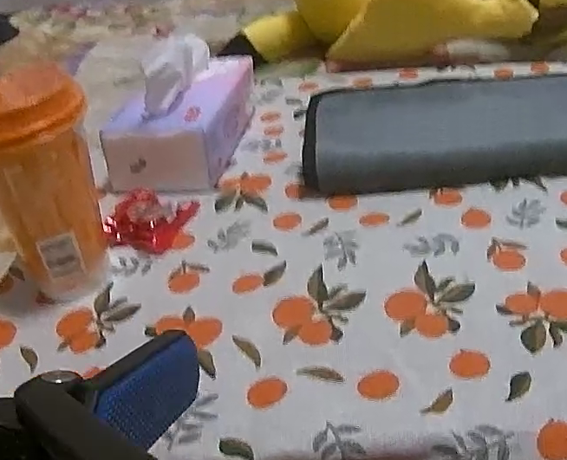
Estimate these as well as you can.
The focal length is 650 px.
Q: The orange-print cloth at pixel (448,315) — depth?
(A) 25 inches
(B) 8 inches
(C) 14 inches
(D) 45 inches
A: C
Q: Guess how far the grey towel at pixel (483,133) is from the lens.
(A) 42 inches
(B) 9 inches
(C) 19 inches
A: C
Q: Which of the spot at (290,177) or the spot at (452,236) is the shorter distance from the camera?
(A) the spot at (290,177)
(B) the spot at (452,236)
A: B
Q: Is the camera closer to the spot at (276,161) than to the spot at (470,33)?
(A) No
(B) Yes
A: B
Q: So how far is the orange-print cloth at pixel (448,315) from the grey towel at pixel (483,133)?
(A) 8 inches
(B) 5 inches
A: A
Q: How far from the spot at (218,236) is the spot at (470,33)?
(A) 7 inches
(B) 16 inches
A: B
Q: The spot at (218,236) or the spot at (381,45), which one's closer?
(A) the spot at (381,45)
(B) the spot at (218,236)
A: B
